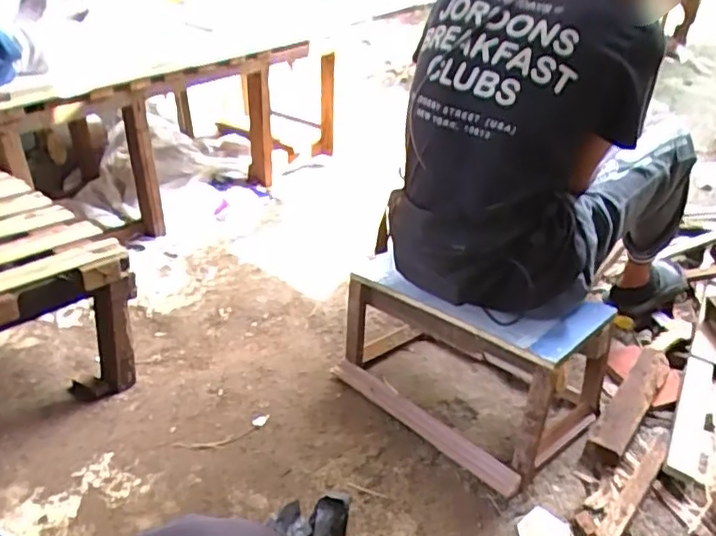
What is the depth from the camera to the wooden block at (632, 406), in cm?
118.3
